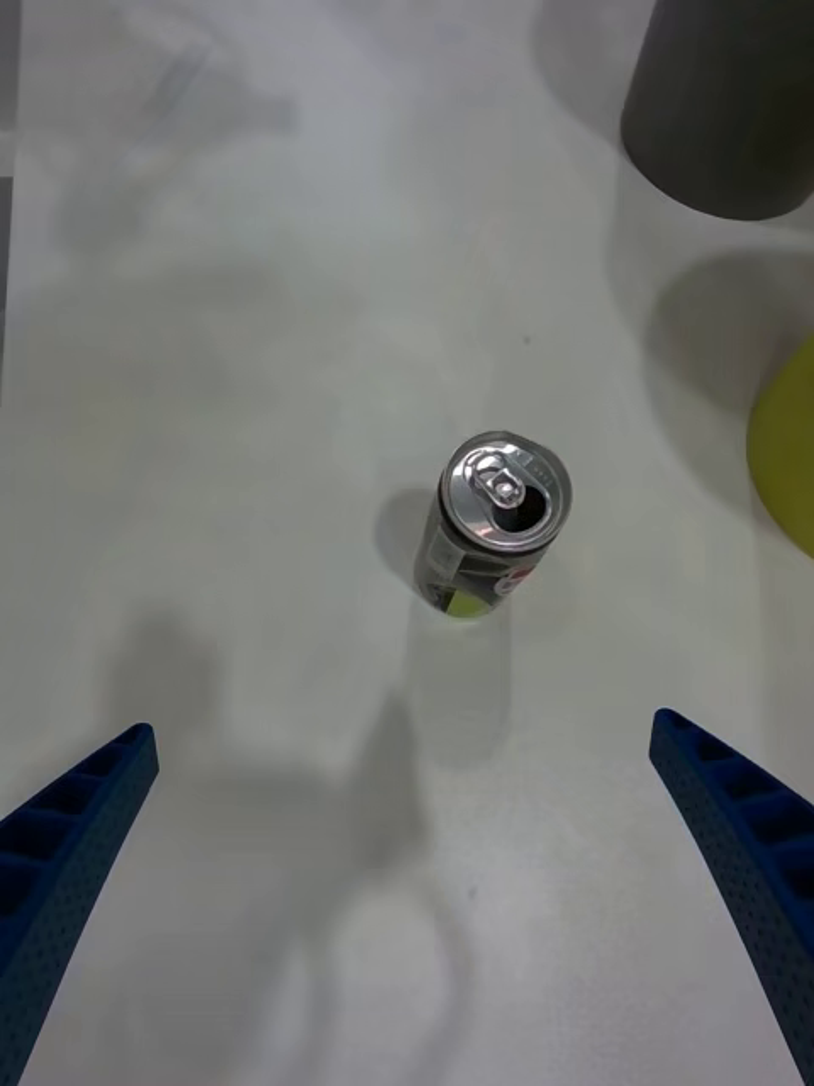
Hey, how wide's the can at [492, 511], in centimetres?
4.7
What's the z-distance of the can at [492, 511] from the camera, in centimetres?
25.4
